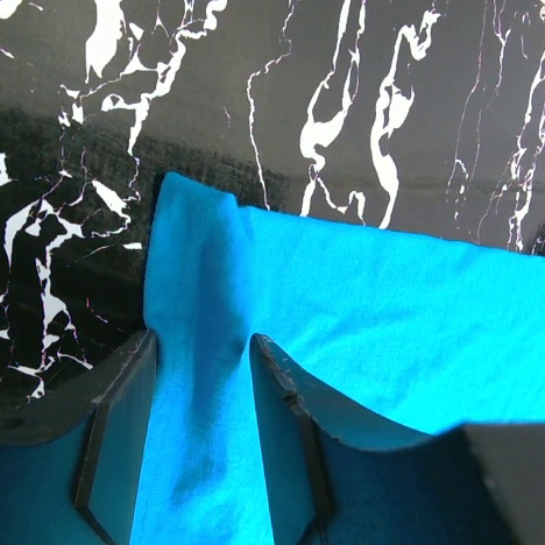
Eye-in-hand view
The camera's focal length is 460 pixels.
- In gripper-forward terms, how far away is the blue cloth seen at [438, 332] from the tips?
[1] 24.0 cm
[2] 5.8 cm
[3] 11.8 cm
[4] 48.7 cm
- 2
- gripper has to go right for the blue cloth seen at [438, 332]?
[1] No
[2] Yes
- 2
